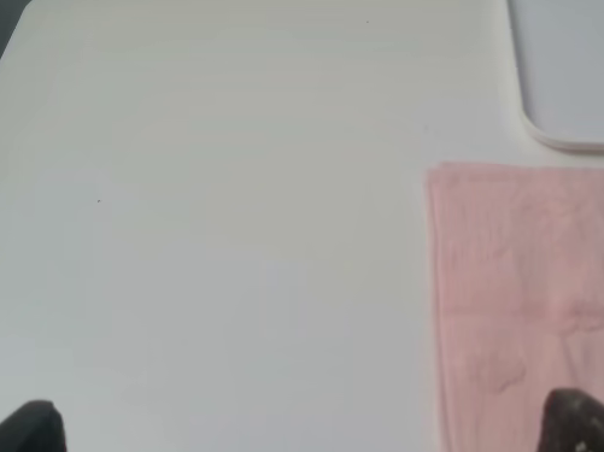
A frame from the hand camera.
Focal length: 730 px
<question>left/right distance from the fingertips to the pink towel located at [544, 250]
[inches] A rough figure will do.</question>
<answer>7 in to the right</answer>
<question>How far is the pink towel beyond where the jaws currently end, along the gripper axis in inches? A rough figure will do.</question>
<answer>approximately 13 in</answer>
